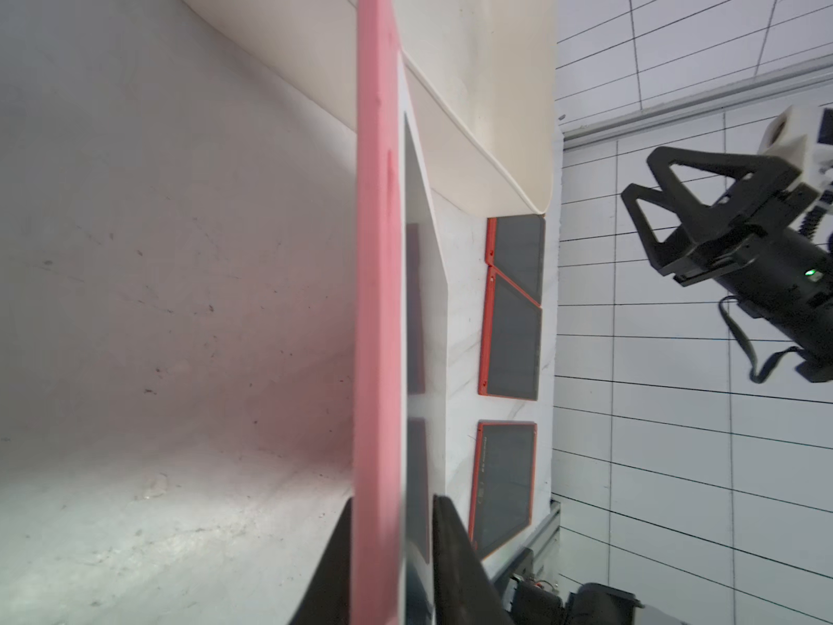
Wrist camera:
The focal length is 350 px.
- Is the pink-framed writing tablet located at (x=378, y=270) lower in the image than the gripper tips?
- no
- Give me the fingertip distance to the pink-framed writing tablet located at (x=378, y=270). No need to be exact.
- approx. 7 cm
